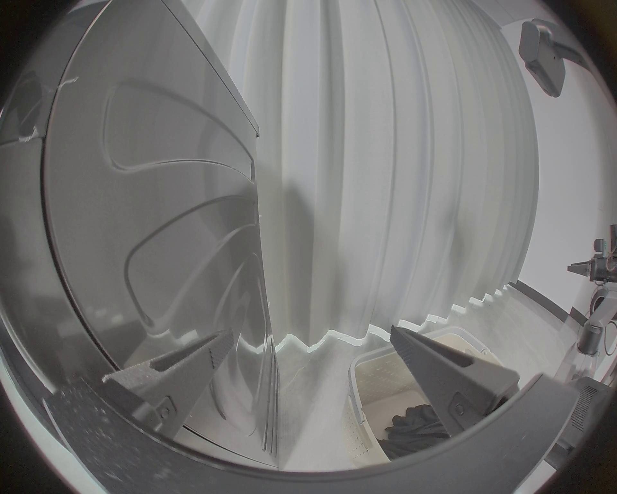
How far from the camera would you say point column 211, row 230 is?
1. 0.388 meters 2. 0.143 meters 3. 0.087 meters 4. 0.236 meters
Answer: 2
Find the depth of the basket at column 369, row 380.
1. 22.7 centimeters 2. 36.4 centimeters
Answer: 2
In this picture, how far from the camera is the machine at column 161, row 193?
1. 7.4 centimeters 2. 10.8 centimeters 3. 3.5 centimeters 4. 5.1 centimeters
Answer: 1
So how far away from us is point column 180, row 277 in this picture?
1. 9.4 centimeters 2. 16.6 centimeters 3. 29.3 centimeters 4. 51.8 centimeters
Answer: 1
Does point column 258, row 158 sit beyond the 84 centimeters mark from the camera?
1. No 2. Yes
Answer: 1
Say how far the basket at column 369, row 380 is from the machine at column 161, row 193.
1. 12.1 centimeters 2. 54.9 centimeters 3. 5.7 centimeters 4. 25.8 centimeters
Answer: 2
